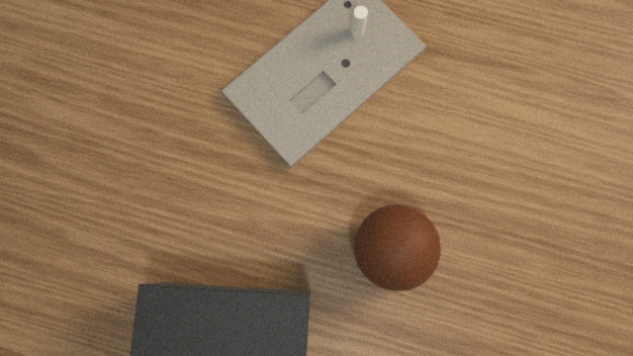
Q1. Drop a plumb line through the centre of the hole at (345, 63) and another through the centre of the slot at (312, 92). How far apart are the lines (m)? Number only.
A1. 0.033

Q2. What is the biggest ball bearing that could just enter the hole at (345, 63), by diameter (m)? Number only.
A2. 0.007

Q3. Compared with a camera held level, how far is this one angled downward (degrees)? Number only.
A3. 80

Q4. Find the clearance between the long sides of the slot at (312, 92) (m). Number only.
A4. 0.014

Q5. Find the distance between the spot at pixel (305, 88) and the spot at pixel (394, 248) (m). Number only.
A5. 0.141

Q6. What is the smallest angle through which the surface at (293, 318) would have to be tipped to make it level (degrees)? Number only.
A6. 0

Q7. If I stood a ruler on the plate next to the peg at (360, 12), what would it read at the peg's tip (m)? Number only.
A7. 0.029

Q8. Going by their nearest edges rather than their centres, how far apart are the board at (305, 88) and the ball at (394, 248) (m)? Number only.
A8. 0.065

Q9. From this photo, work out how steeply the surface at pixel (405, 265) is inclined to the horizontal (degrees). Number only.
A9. 25

